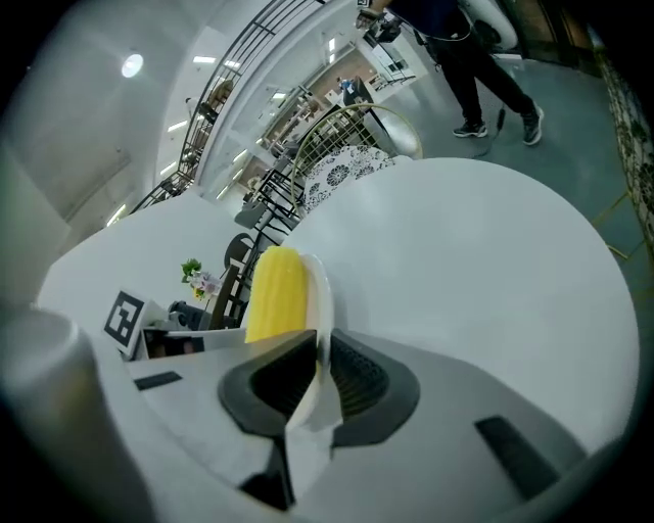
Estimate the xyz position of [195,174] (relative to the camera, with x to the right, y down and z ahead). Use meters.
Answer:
(-4.350, -2.798, 3.877)

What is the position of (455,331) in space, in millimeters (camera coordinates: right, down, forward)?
(81, 46, 74)

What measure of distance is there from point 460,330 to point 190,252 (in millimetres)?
3388

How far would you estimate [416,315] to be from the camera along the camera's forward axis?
0.322 ft

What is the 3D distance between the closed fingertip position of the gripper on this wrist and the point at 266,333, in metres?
0.049

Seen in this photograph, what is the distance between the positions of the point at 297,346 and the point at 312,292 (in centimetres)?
5.9

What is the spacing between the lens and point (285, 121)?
321.1 centimetres

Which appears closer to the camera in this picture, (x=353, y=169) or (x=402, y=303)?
(x=402, y=303)

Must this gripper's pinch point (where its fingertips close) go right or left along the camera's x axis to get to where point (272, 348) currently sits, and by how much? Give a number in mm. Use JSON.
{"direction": "left", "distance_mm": 20}

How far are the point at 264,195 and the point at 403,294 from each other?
2.722 metres

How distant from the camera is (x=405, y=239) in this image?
0.132 meters

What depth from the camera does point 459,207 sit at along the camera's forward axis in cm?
10.0

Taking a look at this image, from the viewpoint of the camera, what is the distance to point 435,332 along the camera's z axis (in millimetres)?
83

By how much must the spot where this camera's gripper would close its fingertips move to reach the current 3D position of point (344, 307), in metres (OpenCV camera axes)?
(0.026, -0.002, 0.043)

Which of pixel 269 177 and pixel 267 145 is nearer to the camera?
pixel 269 177

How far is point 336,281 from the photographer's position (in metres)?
0.175

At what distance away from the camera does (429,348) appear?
81 mm

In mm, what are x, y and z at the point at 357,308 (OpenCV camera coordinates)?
(30, 48, 139)

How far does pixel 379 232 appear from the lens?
15.8cm

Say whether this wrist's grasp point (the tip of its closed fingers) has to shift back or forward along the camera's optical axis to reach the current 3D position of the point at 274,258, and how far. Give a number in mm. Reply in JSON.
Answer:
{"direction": "forward", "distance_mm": 35}

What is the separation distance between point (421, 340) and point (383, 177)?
19.2 cm

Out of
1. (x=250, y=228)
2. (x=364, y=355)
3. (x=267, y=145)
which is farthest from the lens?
(x=267, y=145)

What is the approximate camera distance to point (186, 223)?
94.77 inches

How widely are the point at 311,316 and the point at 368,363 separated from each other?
2.78 inches

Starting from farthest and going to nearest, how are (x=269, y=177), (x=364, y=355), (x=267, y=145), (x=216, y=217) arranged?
(x=267, y=145)
(x=216, y=217)
(x=269, y=177)
(x=364, y=355)

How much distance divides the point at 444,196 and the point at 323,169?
619mm

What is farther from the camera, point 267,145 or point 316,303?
point 267,145
